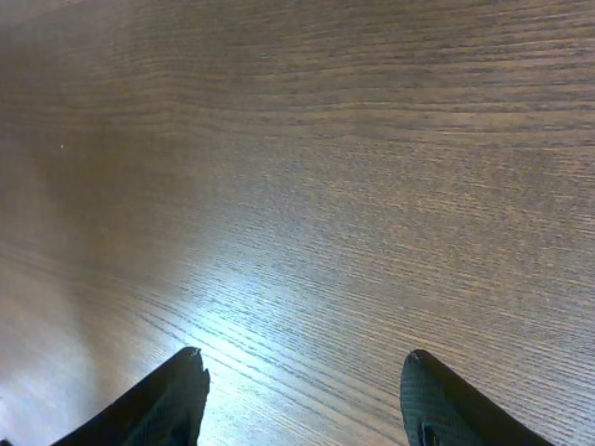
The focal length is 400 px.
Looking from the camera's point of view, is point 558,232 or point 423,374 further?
point 558,232

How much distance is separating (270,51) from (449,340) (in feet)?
0.61

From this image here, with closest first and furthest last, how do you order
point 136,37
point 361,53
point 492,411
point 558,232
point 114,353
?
point 492,411 → point 558,232 → point 361,53 → point 136,37 → point 114,353

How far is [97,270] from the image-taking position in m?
0.39

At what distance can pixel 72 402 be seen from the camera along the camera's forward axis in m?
0.47

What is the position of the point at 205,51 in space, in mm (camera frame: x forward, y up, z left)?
(263, 112, 60)

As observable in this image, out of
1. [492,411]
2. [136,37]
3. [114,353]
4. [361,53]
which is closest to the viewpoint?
[492,411]

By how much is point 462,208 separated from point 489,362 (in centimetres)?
7.3

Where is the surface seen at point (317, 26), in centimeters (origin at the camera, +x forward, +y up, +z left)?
(21.3, 10.5, -1.1)

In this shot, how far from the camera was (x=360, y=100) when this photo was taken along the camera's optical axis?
0.675 feet

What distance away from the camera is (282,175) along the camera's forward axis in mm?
242

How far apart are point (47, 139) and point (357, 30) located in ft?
1.15

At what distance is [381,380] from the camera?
0.22m

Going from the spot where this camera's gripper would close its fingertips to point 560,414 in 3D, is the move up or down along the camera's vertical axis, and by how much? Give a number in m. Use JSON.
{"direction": "down", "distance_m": 0.049}

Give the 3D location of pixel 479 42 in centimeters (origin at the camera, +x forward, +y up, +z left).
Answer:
(17.0, 7.7, -7.8)

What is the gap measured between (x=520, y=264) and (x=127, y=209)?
0.972 feet

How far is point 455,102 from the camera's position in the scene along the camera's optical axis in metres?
0.18

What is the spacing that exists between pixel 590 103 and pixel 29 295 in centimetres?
57.2

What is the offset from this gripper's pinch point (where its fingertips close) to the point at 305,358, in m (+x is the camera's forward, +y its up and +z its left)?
(0.157, -0.050, -0.004)

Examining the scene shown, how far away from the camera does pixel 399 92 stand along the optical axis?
193 millimetres

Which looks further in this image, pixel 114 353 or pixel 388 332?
pixel 114 353

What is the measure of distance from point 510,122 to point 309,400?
0.20 m

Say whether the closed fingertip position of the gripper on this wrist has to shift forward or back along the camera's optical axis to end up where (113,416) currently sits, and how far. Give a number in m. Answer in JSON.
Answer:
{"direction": "back", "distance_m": 0.033}

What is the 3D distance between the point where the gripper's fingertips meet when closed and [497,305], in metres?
0.12

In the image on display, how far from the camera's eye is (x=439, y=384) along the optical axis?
0.239 ft

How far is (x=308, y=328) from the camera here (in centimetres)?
24.7

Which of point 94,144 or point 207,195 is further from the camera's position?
point 94,144
